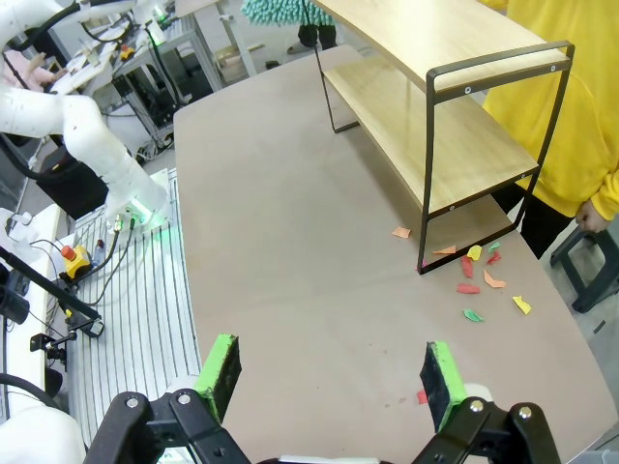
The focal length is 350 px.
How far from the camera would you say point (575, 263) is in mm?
1069

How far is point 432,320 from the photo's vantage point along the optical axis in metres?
0.49

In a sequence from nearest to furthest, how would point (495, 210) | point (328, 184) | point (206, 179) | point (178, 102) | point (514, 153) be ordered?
point (514, 153)
point (495, 210)
point (328, 184)
point (206, 179)
point (178, 102)

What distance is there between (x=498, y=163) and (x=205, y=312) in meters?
0.56

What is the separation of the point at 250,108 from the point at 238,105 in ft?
0.20

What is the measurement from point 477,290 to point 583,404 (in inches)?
9.54

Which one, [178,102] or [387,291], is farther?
[178,102]

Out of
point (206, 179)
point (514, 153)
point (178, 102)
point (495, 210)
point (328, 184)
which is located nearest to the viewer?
point (514, 153)

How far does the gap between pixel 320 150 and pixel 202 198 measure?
0.31 metres

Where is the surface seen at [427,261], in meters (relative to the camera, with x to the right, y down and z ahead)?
(0.197, 0.031, 0.536)

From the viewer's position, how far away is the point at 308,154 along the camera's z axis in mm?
770

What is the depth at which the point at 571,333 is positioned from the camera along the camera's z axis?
38.7 cm

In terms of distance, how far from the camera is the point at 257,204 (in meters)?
0.75

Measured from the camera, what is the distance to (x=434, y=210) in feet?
1.29

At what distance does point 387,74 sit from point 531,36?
0.33m

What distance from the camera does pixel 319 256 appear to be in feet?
2.04

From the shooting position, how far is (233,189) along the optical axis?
0.80 meters

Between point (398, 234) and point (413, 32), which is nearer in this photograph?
point (413, 32)

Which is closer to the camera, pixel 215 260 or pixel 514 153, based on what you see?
pixel 514 153

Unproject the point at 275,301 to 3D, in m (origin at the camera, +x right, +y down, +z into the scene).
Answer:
(-0.048, 0.103, 0.609)

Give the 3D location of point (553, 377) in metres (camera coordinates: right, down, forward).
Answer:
(0.342, 0.184, 0.370)

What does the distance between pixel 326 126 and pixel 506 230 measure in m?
0.47

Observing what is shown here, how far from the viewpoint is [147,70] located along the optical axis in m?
2.01
